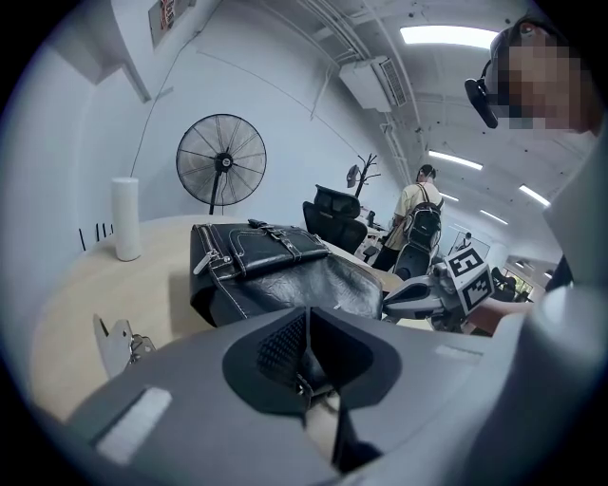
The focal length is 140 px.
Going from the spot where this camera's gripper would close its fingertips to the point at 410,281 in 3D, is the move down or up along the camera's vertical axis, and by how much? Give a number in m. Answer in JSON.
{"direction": "down", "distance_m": 0.031}

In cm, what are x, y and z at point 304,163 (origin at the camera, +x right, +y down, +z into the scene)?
(-1.0, -105.8, 184.5)

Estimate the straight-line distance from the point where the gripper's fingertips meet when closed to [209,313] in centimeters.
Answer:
12.9

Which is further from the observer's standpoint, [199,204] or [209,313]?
[199,204]

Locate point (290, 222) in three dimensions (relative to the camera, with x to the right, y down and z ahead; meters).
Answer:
(-0.219, -0.252, 2.067)

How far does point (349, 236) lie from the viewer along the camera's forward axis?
2.972 ft

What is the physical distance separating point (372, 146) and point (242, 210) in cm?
306.6

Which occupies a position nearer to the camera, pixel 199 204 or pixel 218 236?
pixel 218 236

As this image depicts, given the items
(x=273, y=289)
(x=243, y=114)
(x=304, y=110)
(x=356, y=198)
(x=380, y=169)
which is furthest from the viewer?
(x=380, y=169)

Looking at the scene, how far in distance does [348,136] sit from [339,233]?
224.2cm

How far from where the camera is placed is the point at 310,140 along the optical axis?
5.771ft

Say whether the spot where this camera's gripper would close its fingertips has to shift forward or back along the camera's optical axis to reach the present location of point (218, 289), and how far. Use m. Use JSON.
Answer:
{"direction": "forward", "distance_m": 0.024}

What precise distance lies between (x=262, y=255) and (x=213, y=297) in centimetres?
8.2

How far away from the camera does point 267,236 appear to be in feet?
0.779

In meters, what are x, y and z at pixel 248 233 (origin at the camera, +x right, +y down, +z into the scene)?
(-0.091, -0.009, 0.220)

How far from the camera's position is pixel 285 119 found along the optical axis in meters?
1.419

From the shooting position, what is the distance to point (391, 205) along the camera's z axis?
3.936 meters

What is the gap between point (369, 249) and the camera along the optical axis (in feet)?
4.179

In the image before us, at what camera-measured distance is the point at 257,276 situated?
17.7 cm

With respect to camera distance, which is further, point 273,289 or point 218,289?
point 273,289

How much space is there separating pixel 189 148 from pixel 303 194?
1.498m

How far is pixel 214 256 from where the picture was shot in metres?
0.159

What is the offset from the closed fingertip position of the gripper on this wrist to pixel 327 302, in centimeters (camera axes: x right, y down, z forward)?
(2.3, 3.6, 8.1)

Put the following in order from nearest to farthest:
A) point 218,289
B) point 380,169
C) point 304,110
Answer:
point 218,289 < point 304,110 < point 380,169

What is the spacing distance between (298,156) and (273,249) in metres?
1.904

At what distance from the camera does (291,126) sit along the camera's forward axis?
1.506 meters

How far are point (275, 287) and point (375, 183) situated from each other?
150.78 inches
